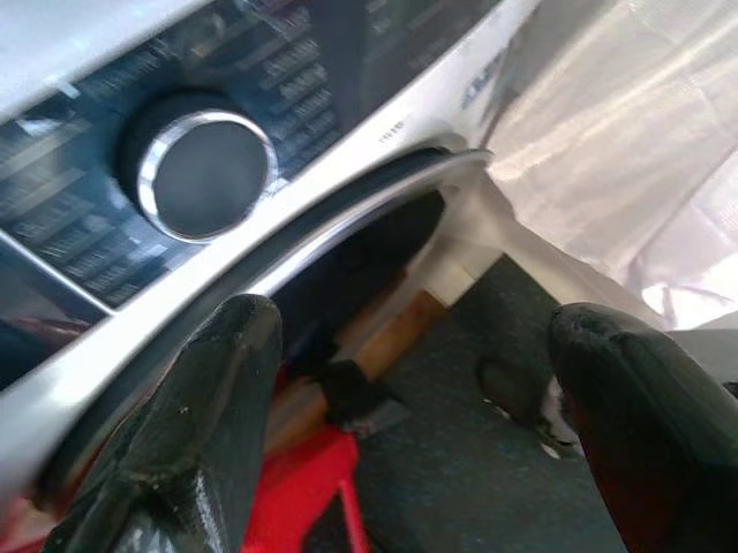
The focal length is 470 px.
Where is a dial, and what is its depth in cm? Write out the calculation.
Location: (208, 173)
Opposite edges: (146, 108), (243, 219)
Size in pixels = √((243 − 146)² + (219 − 108)²) = 147 px
Real size ≈ 4.9 cm
Depth = focal length × real size ÷ size in pixels = 470 × 4.9 ÷ 147 = 15.7 cm
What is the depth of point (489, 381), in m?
0.770
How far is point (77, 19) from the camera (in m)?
0.115
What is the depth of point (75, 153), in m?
0.137
